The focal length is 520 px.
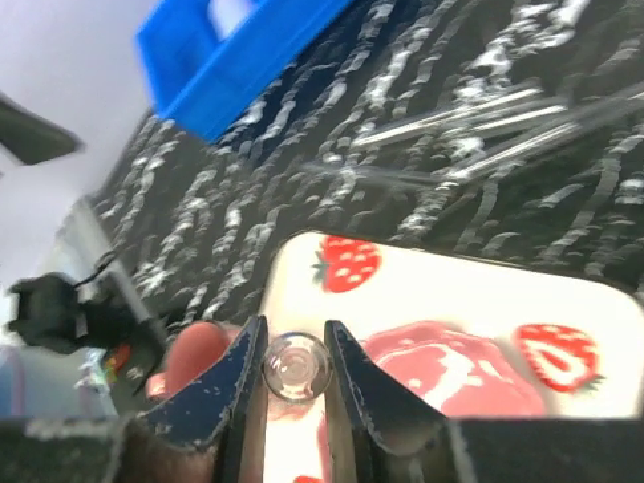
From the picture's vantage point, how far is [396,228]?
0.492 metres

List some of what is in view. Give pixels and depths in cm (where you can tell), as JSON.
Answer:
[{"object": "squeeze bottle", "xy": [225, 11], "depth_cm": 65.9}, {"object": "glass tube", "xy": [298, 366]}]

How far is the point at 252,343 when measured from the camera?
0.117 meters

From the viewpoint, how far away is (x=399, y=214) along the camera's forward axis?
0.495 m

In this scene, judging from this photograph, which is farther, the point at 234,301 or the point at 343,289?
the point at 234,301

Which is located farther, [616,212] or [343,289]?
[343,289]

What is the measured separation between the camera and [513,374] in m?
0.369

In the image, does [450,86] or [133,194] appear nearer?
[450,86]

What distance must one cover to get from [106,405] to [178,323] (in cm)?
17.1

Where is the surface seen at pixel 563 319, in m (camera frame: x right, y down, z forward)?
(0.174, 0.056, 0.378)

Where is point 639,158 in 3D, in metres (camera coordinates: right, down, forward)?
(0.229, -0.060, 0.383)

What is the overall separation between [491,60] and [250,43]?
271 millimetres

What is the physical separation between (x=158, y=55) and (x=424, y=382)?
57.8cm

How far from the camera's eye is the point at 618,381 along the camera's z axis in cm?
34.5

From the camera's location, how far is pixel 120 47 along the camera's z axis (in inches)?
31.29

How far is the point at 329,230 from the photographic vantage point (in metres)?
0.538

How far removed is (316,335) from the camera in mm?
501

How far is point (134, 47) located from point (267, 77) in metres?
0.291
